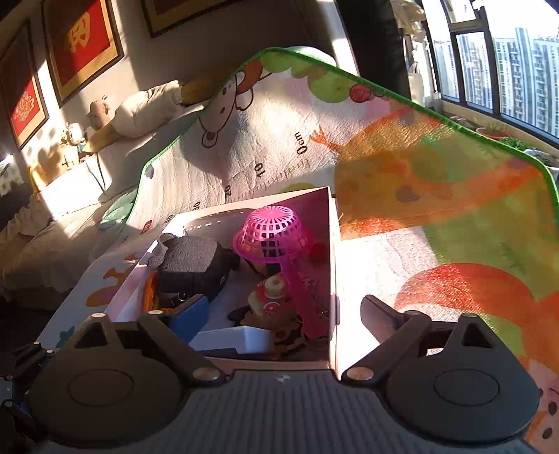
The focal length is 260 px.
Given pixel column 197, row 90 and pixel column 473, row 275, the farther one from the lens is pixel column 197, row 90.
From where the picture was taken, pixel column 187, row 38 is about 102 cm away.
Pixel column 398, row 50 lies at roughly 78 cm from the camera.
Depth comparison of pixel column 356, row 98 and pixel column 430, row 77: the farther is pixel column 430, row 77.
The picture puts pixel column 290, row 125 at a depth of 48 cm.
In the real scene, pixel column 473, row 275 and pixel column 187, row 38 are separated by 153 cm, point to point.
